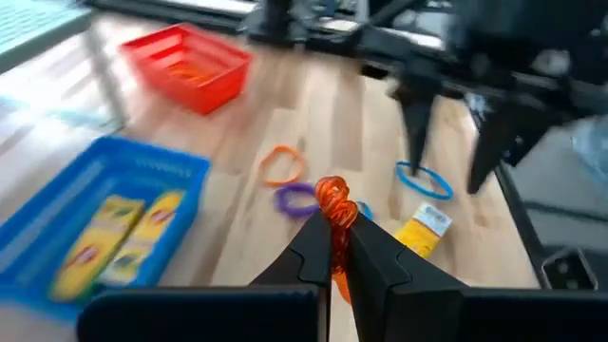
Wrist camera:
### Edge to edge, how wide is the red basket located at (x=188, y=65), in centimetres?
16.1 centimetres

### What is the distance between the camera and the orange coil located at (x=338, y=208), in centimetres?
9.6 centimetres

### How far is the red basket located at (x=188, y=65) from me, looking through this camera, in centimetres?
49.2 centimetres

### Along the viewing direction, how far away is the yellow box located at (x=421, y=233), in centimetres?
31.0 centimetres

